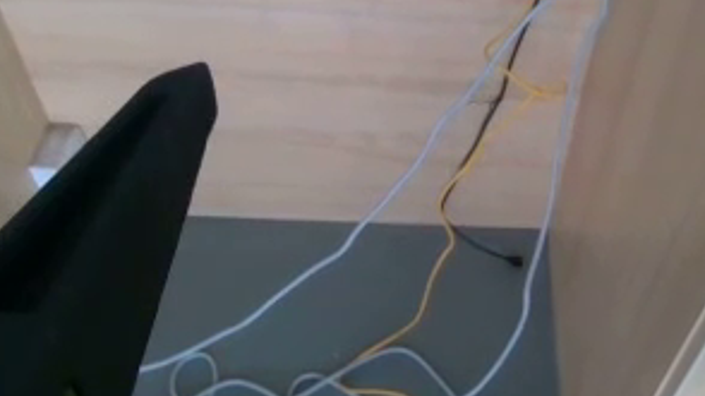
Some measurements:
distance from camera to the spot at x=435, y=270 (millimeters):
1235
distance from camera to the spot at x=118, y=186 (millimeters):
97
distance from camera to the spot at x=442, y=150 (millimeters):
1147
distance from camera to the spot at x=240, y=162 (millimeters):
1225
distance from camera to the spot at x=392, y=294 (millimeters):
1222
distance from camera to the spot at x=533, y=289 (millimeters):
1206
